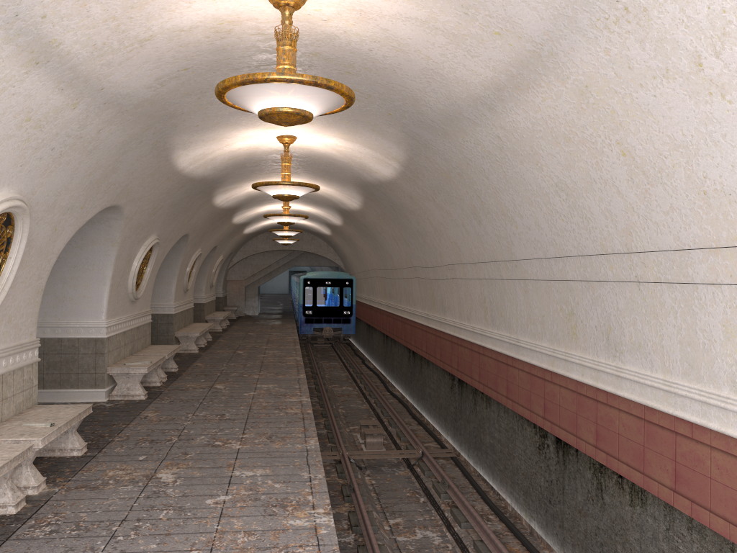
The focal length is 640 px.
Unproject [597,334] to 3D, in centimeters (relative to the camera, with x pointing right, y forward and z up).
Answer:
(209, 584, -53)

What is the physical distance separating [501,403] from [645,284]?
4.23 m

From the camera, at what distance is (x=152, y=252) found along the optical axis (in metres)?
11.8

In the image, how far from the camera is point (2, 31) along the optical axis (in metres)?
3.79

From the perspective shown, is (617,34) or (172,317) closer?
(617,34)

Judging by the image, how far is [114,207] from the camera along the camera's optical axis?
856 cm

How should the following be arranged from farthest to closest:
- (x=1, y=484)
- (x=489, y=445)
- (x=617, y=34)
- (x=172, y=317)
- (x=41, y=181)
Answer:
(x=172, y=317), (x=489, y=445), (x=41, y=181), (x=1, y=484), (x=617, y=34)

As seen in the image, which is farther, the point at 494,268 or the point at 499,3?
the point at 494,268

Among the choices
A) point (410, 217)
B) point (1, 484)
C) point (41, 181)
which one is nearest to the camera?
point (1, 484)

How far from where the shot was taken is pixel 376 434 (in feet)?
37.0

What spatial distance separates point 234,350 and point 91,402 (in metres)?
6.90

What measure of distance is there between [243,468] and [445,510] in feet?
9.93

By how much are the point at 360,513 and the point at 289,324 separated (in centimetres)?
1788

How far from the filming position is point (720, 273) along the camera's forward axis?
404cm

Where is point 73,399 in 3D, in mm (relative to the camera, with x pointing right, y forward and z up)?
(-4484, 9710, -1878)

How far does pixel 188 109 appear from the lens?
6.98 m

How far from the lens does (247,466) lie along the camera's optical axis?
21.4 ft

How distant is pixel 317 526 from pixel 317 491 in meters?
0.82

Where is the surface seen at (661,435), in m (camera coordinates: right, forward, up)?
(2.24, 4.87, -1.21)

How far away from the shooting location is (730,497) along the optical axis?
4109mm

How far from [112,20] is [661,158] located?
3.80m

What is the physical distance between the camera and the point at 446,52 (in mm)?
5057

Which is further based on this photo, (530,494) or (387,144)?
(387,144)
